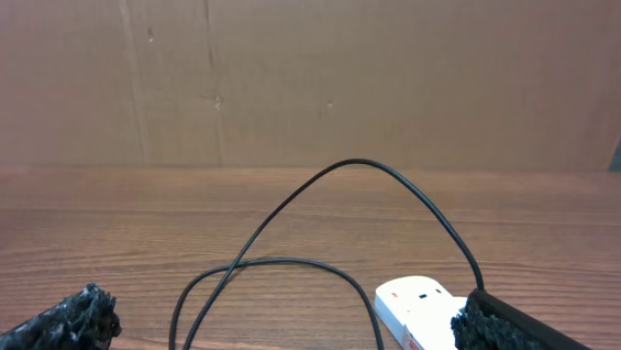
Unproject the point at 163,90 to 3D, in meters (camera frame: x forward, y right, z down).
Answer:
(0.598, -0.253, -0.144)

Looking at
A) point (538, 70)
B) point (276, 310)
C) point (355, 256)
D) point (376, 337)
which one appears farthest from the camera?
point (538, 70)

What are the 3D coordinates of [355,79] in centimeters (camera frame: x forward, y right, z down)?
(57.7, 7.1, -15.2)

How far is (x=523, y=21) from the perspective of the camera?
53.4 cm

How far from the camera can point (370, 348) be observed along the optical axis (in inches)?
11.86

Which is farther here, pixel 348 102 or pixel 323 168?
pixel 323 168

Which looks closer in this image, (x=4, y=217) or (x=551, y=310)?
(x=551, y=310)

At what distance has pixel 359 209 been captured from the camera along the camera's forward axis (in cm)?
50.7

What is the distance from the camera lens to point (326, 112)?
600 millimetres

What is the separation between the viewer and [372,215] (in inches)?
19.46

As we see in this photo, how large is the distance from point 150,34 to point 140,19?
2.6cm

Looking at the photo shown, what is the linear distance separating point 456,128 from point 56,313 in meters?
0.614

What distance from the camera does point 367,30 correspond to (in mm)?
547

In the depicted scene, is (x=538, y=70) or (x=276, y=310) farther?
(x=538, y=70)

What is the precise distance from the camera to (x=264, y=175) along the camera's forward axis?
2.002 feet

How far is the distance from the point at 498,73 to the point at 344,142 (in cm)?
25.9

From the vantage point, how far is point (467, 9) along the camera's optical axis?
1.739 feet

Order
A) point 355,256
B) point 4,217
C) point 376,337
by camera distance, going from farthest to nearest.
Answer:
1. point 4,217
2. point 355,256
3. point 376,337

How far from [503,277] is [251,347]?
0.269 meters

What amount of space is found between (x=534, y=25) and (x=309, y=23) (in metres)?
0.329

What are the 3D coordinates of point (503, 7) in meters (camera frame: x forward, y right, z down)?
(0.527, 0.278, -0.242)

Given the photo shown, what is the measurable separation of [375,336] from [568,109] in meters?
0.505

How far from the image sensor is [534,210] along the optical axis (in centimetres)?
50.6
